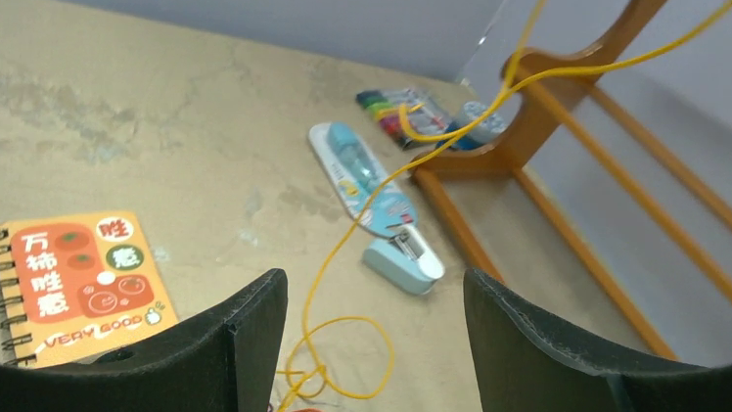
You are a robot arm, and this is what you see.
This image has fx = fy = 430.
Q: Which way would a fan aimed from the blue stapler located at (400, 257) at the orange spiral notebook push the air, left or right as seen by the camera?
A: Left.
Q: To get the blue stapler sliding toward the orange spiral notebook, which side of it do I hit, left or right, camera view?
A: Right.
